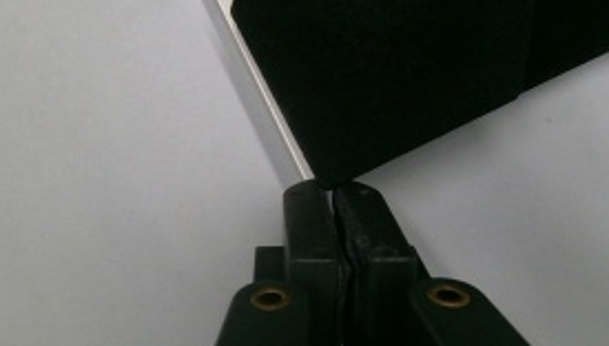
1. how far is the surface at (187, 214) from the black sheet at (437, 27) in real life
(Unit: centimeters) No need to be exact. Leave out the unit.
7
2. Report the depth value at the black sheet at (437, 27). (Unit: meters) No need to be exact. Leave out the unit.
0.12
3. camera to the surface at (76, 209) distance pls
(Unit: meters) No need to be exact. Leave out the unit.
0.11
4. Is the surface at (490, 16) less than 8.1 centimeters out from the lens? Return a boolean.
false
